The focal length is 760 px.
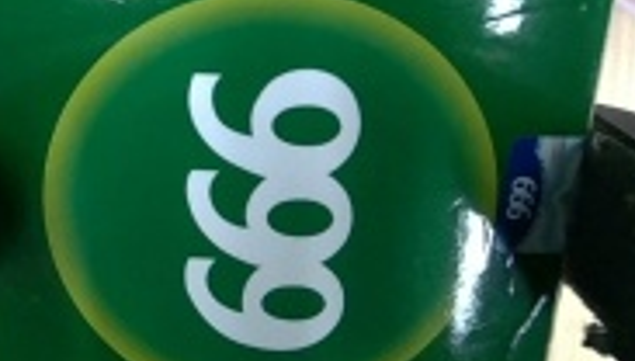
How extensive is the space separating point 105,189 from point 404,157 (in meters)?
0.034

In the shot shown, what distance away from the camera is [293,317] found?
93mm

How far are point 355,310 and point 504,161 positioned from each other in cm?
2.5

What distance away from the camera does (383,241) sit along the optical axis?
9.1 cm

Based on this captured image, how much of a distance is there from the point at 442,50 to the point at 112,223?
1.66 inches

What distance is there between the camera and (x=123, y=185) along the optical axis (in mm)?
86

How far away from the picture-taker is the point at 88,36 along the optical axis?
0.079 metres

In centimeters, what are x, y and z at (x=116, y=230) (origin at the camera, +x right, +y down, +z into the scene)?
(-2.4, 0.6, 8.8)

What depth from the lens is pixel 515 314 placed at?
97mm

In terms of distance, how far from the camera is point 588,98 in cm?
8.8

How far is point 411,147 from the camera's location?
0.286 feet

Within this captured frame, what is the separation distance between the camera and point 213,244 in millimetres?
89

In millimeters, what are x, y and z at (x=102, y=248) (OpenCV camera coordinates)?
(-26, 8, 88)

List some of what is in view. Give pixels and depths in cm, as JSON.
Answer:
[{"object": "green carton", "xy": [275, 147], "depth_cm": 8.6}]

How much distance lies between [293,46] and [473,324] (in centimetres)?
4.0
